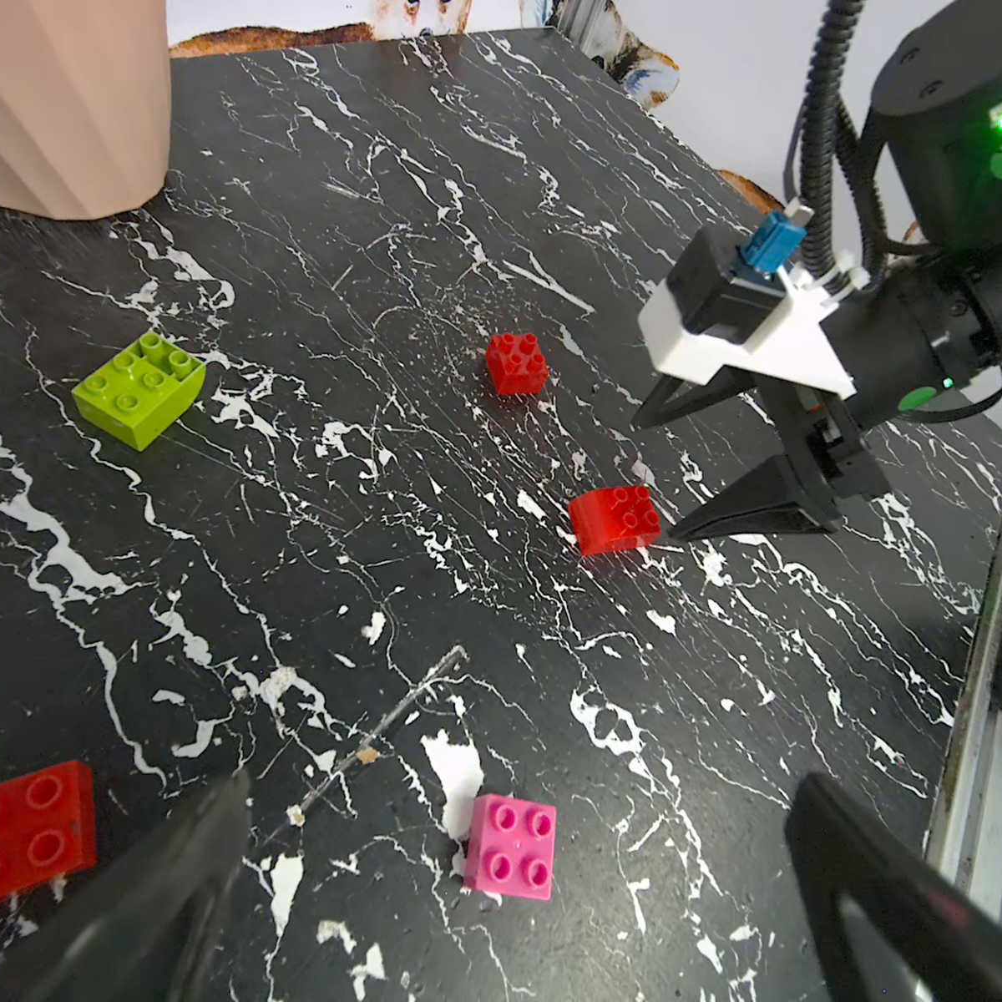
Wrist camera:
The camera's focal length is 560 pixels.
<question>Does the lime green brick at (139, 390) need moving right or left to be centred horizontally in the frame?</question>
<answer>Right</answer>
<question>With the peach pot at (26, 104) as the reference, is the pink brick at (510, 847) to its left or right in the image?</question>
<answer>Right</answer>
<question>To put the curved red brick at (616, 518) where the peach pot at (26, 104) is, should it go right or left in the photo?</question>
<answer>Left</answer>
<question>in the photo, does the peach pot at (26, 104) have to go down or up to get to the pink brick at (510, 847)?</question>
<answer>Down</answer>
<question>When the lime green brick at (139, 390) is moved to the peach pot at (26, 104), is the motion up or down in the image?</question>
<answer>Up</answer>
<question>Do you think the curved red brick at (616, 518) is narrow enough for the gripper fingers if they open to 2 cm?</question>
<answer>Nope</answer>
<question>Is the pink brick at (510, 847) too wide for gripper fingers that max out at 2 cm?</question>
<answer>Yep</answer>
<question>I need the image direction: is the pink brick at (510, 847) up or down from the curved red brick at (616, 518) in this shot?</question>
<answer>Down</answer>
